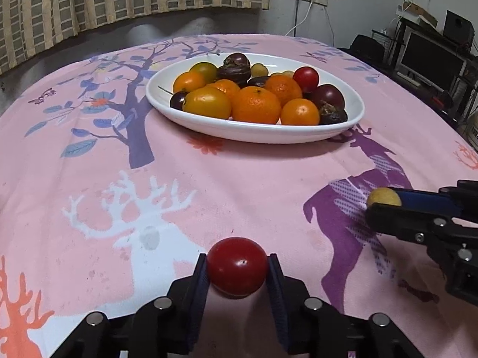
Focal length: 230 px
Input: Verify: width of the red tomato at <236, 261> > 2 in? Write 1 for yes and 0 for no.
Output: 0
Input: The white plate at <228, 129> from the red tomato at <236, 261>, distance, in inches?
Output: approximately 3.9 in
Input: Say the depth of the red tomato at <236, 261>. [inches]
Output: approximately 4.1 in
